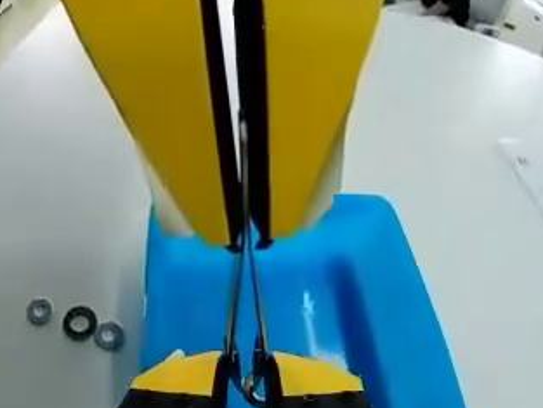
Q1. What depth does the camera see point <299, 351> at?
A1. 17.7 centimeters

Q2. What depth does the camera see point <358, 256> at?
A2. 20.6 centimeters

Q3. What depth does the camera see point <384, 162> at?
A3. 29.7 centimeters

